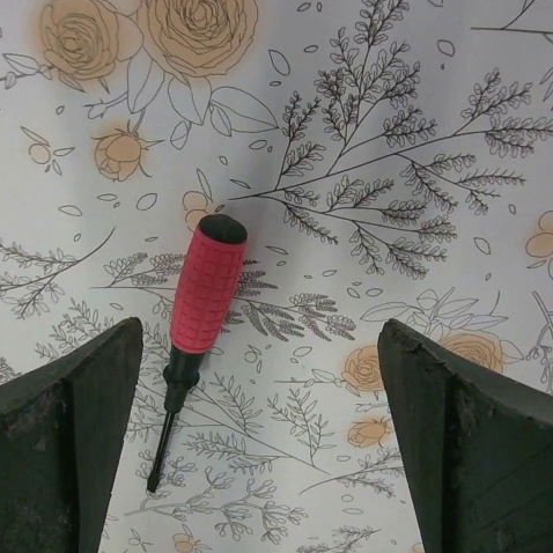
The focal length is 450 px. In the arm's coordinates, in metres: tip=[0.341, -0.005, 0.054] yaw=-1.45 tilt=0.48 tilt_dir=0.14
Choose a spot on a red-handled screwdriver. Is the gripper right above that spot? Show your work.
Red-handled screwdriver: pixel (209, 278)
Going straight down, the gripper lands at: (260, 277)
Error right in the image: about -0.018 m
Error up in the image: about 0.009 m
Image right, in the arm's axes = (cos(yaw), sin(yaw)) = (cos(-1.45), sin(-1.45)) = (0.121, -0.993)
Image up, in the arm's axes = (-sin(yaw), cos(yaw)) = (0.993, 0.121)
Move = error right * image right + error up * image up = -0.018 * (0.121, -0.993) + 0.009 * (0.993, 0.121) = (0.007, 0.019) m
Target = tip + move = (0.341, -0.005) + (0.007, 0.019) = (0.348, 0.014) m
Distance to move = sqrt(0.007^2 + 0.019^2) = 0.02025 m
Lined up (within 0.02 m)? 0.02025 >= 0.02, so no
